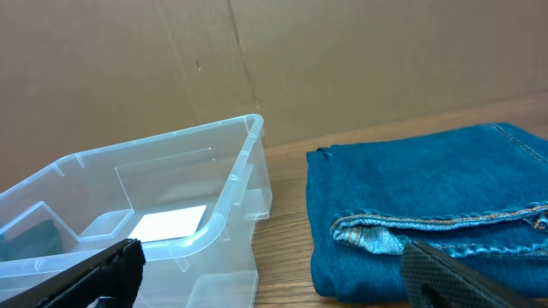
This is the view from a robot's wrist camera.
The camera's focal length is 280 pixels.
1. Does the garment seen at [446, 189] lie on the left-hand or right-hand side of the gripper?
right
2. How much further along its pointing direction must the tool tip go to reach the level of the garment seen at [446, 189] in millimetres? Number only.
185
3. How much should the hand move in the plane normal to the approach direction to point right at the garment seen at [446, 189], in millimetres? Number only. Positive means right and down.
[189, 89]
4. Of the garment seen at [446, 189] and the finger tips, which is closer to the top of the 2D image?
the garment seen at [446, 189]
